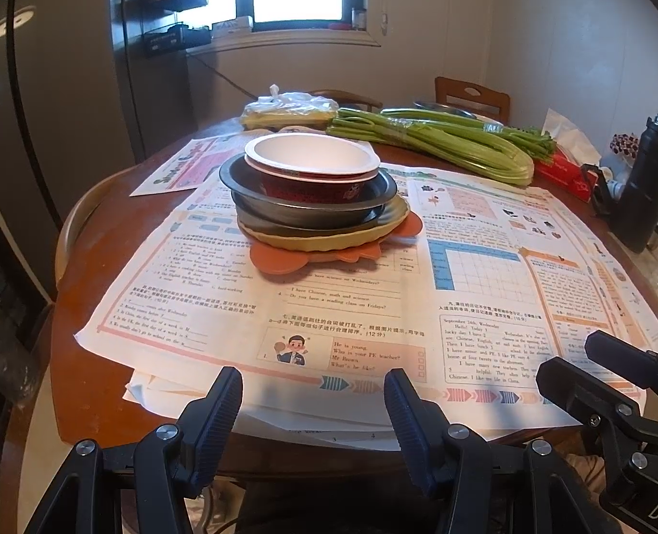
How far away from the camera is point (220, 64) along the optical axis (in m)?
1.121

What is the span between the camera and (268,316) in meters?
0.210

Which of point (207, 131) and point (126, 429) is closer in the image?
point (126, 429)

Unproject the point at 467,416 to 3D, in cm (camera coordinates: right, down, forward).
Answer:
(8.7, 9.1, 15.3)

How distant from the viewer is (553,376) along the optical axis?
0.095 meters

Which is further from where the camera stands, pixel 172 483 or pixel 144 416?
pixel 144 416

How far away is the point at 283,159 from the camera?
244 millimetres

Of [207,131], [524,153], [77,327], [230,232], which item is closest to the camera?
[77,327]

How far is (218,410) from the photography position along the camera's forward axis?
3.24 inches

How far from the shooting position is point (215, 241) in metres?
0.277

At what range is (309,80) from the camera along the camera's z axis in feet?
4.091

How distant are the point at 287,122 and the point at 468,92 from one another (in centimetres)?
111.7

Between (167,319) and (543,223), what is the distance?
0.475m

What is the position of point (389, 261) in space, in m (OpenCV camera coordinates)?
(0.054, -0.005, 0.262)

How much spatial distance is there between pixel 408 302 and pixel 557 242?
0.272 m

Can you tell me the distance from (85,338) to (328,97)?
1407 millimetres

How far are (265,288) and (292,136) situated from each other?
5.63 inches

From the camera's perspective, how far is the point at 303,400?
0.533 ft

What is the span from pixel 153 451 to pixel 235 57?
155.1 centimetres

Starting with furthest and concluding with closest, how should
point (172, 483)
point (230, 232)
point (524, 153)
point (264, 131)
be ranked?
point (264, 131) → point (524, 153) → point (230, 232) → point (172, 483)

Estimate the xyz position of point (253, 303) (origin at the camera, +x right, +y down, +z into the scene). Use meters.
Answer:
(-0.057, 0.027, 0.220)

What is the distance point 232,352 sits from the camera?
0.185 meters
